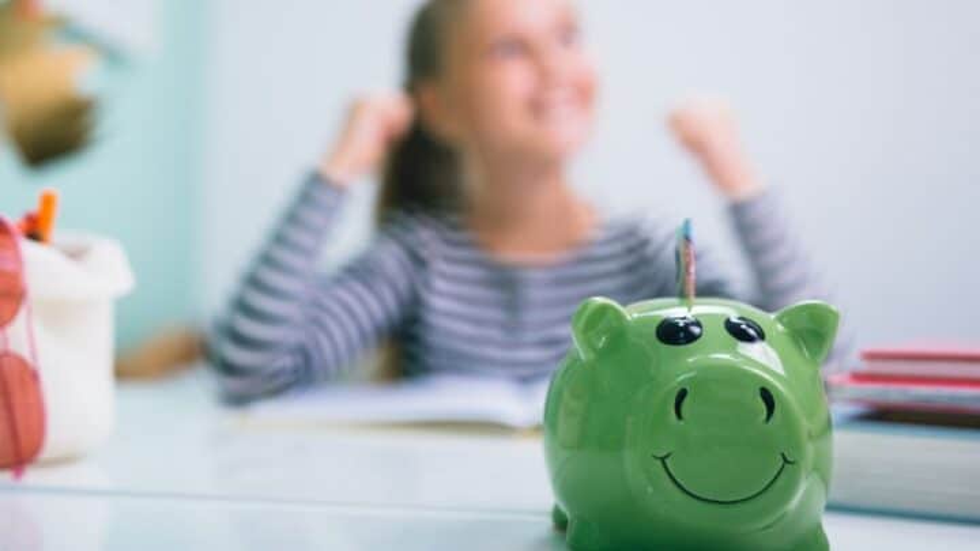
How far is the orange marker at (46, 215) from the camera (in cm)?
89.2
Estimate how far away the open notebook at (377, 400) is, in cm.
113.2
